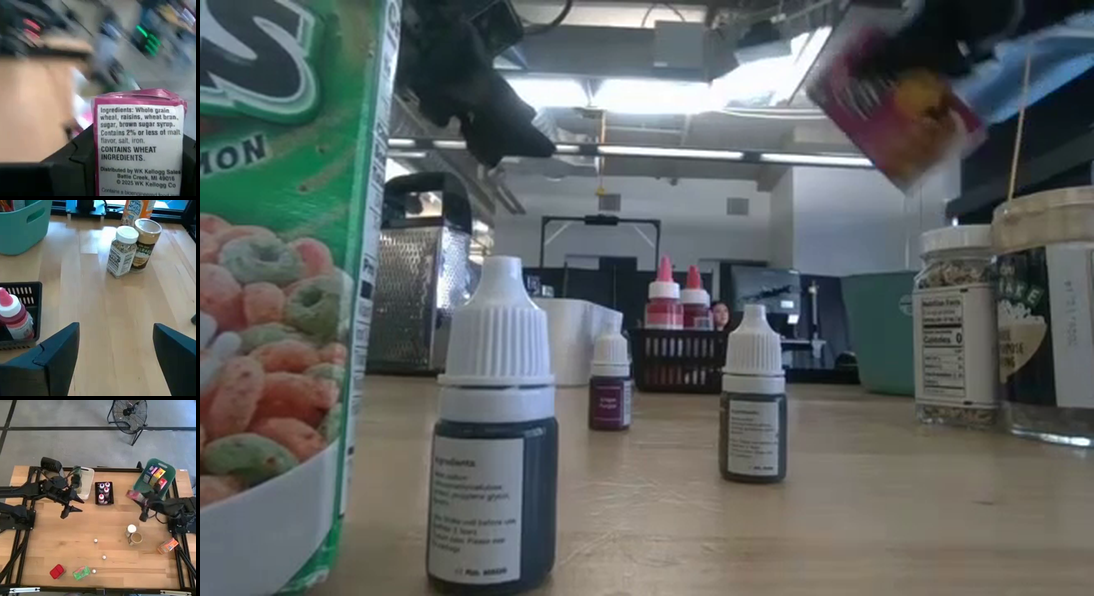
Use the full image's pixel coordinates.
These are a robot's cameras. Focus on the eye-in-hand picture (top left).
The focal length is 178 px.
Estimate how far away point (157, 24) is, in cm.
344.1
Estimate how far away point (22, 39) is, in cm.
64.4
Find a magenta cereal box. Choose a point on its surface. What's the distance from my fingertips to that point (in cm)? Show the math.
Where the fingertips would meet: pixel (130, 127), depth ≈ 10.9 cm
Magenta cereal box: pixel (140, 144), depth ≈ 7.2 cm
Forward = object depth − fingertip depth = 7.2 − 10.9 = -3.7 cm
Right of the fingertips ≈ 0.1 cm
Down from the fingertips ≈ 0.1 cm
Straight-line distance = √(forward² + right² + down²) = √((-3.7)² + 0.1² + 0.1²) = 3.7 cm
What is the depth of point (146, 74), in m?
2.938
